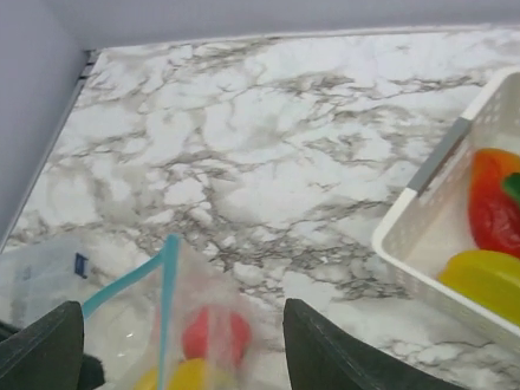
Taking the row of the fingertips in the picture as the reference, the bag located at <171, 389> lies below it.
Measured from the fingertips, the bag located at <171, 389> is 280 mm away.
